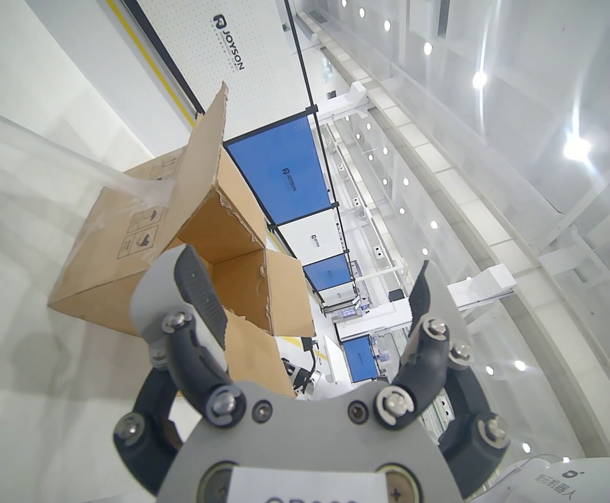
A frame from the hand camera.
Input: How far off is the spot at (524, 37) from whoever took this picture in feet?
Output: 10.0 feet
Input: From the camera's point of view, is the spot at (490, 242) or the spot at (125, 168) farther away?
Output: the spot at (490, 242)
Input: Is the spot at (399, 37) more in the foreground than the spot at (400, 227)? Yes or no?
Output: yes
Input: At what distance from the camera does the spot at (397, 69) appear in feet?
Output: 19.6 feet
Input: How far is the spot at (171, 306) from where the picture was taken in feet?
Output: 0.3 feet
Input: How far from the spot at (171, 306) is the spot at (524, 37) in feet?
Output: 18.6 feet
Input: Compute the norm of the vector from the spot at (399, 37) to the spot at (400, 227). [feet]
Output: 16.6 feet
